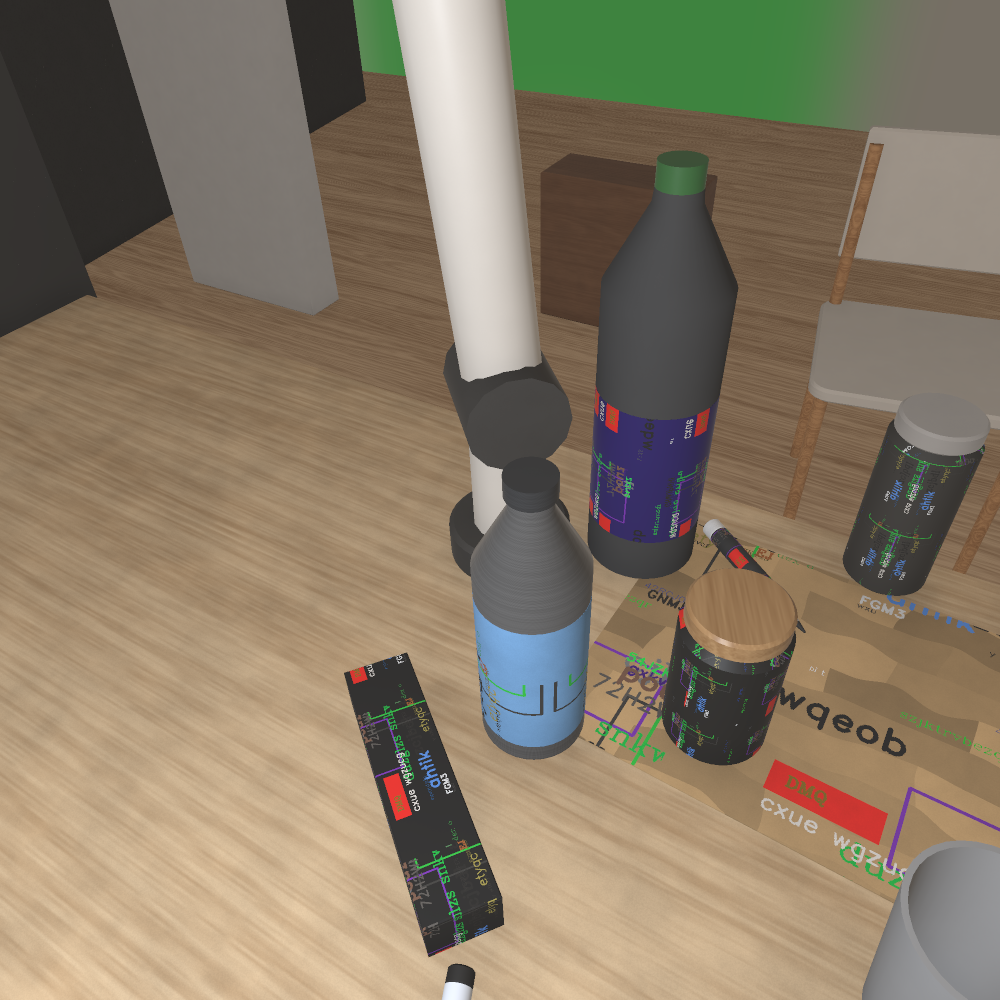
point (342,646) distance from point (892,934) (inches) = 15.4
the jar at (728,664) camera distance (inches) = 17.7
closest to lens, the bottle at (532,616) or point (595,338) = bottle at (532,616)
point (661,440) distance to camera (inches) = 21.7
